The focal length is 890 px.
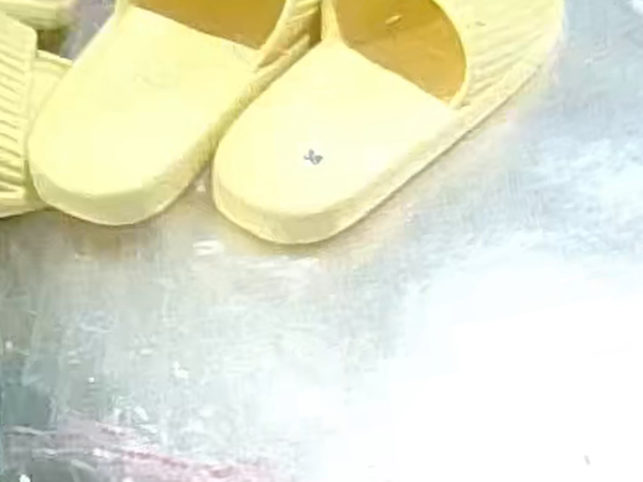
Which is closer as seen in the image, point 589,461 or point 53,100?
point 589,461

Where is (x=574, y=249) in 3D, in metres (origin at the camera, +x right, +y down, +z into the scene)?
(0.121, 0.004, 0.420)

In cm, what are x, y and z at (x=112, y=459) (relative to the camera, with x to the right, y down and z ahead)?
(-8.2, 8.6, 35.3)

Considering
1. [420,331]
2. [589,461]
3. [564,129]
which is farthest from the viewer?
[564,129]

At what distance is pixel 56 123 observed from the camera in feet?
1.422

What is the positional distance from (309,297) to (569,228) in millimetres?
131

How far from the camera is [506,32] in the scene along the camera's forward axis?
462mm

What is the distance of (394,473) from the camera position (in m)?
0.357

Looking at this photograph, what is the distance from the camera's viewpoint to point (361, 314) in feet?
1.337

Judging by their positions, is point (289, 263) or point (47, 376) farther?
point (289, 263)

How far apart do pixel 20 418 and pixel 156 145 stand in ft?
0.479

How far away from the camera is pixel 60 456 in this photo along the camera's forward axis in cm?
35.4

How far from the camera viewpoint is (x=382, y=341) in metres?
0.398

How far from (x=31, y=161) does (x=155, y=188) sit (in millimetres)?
58

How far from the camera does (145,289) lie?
406mm

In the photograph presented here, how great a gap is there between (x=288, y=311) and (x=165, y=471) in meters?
0.092

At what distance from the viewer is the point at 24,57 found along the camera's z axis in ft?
1.465

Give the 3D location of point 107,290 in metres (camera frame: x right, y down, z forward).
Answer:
(-0.097, 0.023, 0.409)

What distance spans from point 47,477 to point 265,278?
5.07 inches

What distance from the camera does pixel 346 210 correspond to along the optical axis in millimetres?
435

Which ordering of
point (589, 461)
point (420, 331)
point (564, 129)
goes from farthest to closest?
1. point (564, 129)
2. point (420, 331)
3. point (589, 461)

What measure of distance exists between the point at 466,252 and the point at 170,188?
0.146m

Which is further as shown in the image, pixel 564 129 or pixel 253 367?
pixel 564 129
